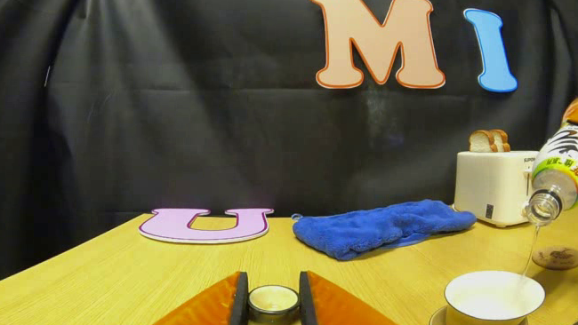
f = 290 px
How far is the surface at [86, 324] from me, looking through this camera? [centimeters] around 17.6 cm
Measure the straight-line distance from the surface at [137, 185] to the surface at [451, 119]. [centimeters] around 87.4 cm
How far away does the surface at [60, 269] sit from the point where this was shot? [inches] around 10.9 in
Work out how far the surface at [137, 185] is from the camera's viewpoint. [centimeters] around 67.7 cm
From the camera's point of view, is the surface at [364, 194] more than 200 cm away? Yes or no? no
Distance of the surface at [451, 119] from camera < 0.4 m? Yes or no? no
